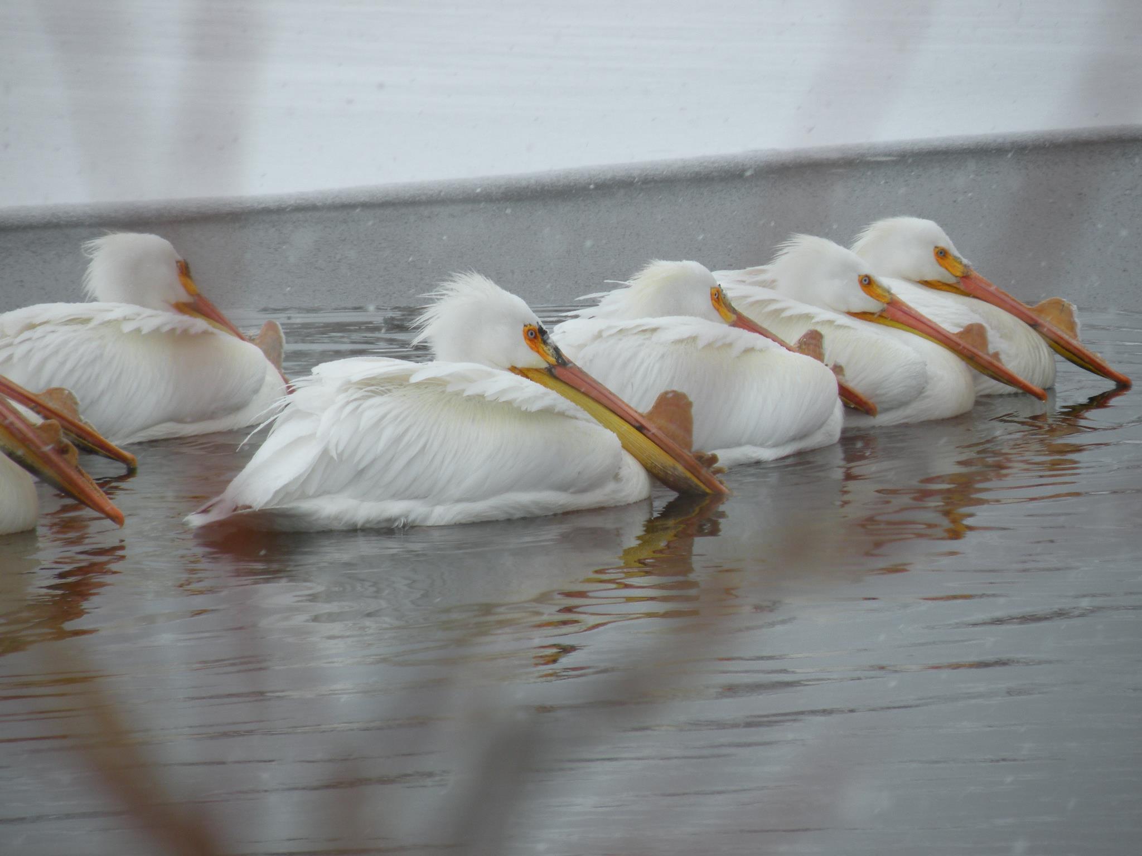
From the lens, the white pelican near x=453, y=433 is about 2.83 m away.
